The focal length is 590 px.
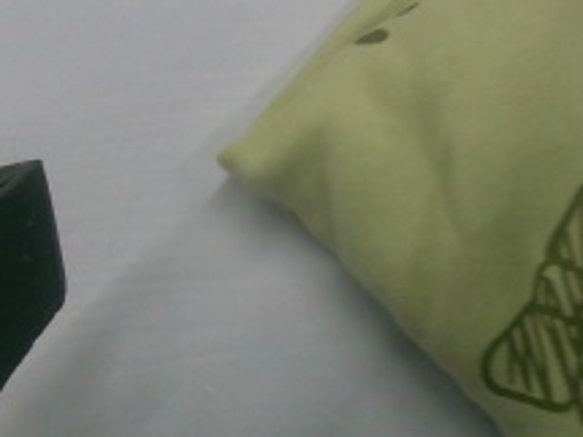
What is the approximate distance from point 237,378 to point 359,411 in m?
0.025

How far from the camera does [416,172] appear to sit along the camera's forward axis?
106 mm

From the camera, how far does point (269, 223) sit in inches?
5.05

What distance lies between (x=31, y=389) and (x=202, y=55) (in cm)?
8.2

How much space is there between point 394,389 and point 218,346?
37 mm

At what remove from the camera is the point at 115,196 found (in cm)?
12.8

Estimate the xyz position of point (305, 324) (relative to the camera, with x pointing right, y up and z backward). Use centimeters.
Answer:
(0.3, -2.2, -12.2)

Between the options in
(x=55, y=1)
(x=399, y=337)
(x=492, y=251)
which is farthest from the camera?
(x=55, y=1)

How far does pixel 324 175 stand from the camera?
0.365 ft

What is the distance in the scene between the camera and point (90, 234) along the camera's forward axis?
4.91 inches

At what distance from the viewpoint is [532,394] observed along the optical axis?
9.7cm

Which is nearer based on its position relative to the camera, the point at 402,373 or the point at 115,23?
the point at 402,373

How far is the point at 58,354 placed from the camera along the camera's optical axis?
11.7cm

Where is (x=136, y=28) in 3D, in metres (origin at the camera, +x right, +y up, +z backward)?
(-0.037, 0.045, -0.142)

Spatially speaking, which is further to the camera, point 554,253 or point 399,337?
point 399,337

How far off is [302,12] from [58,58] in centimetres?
5.9

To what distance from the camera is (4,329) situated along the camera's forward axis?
78mm

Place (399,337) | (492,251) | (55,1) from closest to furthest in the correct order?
1. (492,251)
2. (399,337)
3. (55,1)

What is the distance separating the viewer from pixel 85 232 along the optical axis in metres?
0.125

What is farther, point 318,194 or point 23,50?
point 23,50

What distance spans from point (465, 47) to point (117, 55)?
0.079m

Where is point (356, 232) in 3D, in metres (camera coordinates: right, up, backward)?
(0.012, -0.003, -0.109)
